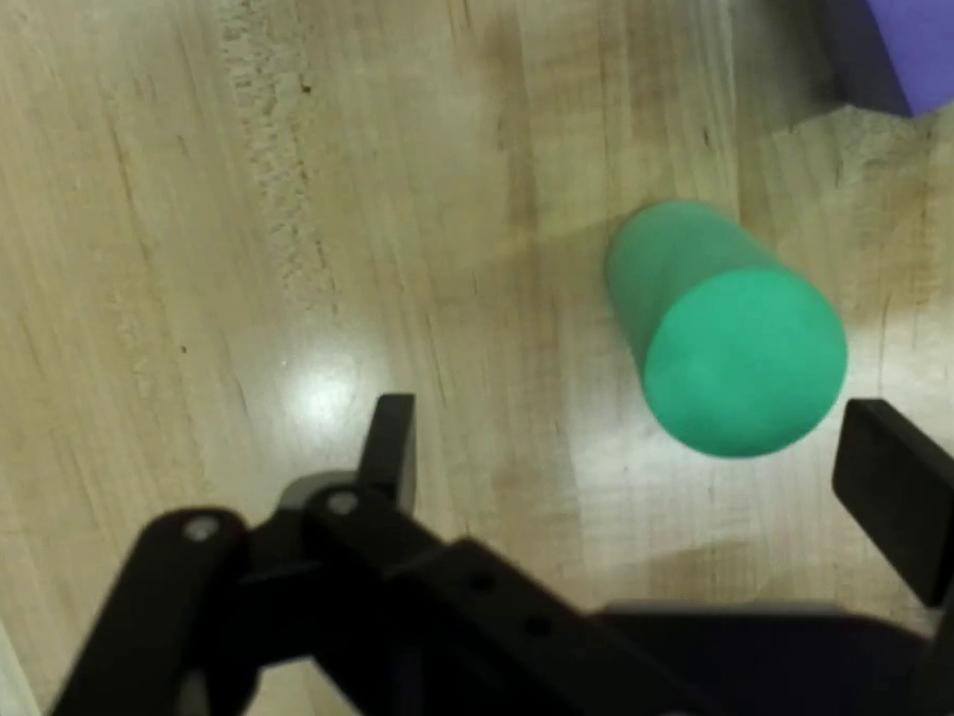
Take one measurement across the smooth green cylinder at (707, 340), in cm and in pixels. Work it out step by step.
True size ≈ 3.7 cm
Opposite edges: (652, 410), (774, 257)
Apparent size = √((774 − 652)² + (410 − 257)²) = 196 px
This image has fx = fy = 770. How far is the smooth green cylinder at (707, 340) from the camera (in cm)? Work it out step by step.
Distance = focal length × true size / apparent size = 770 × 3.7 / 196 = 14.5 cm
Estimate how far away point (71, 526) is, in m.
0.269
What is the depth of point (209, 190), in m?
0.224
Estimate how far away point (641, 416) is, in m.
0.237
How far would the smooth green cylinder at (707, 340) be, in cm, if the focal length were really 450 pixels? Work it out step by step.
Distance = focal length × true size / apparent size = 450 × 3.7 / 196 = 8.5 cm
